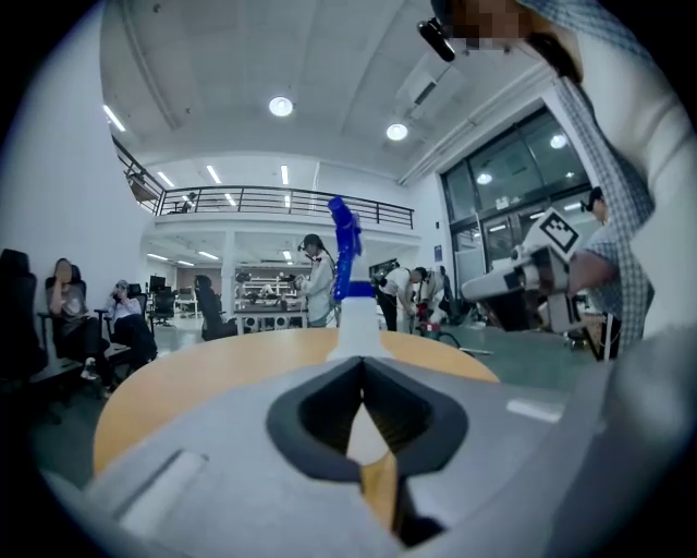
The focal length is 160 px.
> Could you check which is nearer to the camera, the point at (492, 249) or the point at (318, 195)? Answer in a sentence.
From the camera's viewpoint, the closer of the point at (492, 249) and the point at (318, 195) is the point at (492, 249).
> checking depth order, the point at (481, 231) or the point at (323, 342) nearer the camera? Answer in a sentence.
For the point at (481, 231) versus the point at (323, 342), closer to the camera is the point at (323, 342).
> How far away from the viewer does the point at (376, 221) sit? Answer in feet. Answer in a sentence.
The distance between the camera and the point at (376, 221) comes out to 13.4 feet.
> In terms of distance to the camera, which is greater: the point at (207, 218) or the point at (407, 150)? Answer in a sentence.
When the point at (207, 218) and the point at (407, 150) are compared by camera distance, the farther is the point at (407, 150).
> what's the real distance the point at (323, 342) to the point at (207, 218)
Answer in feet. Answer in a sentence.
The distance of the point at (323, 342) from the point at (207, 218) is about 12.0 feet.
